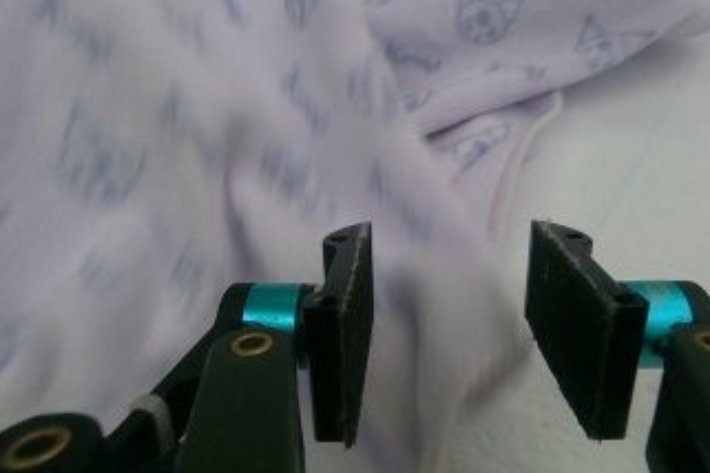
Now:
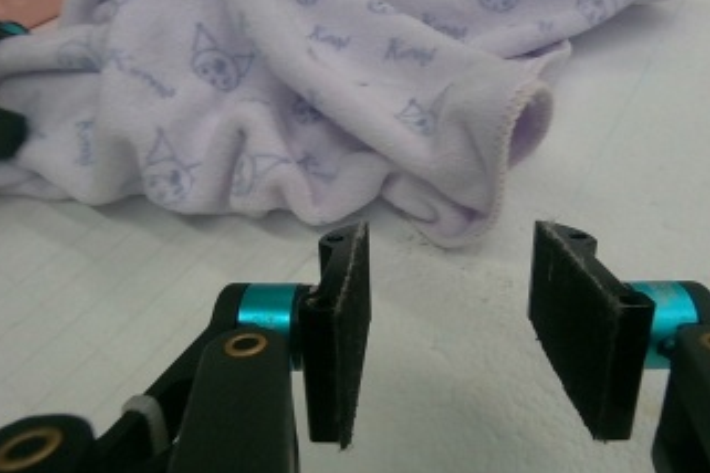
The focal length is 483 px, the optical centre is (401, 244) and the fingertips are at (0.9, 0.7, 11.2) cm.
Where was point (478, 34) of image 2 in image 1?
[456, 70]
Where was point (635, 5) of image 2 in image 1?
[655, 44]
